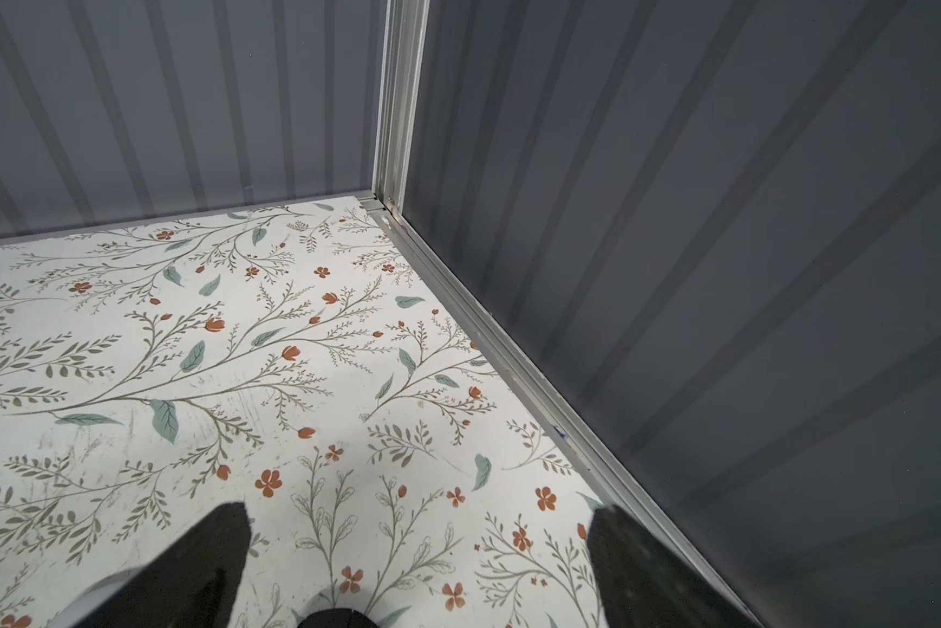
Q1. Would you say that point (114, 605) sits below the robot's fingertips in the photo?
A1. yes

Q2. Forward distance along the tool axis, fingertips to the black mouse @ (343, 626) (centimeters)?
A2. 4.0 cm

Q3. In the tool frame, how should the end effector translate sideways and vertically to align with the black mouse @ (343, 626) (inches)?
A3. 1.7 in left, then 5.2 in down

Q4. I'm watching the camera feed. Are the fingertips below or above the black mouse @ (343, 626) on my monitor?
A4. above

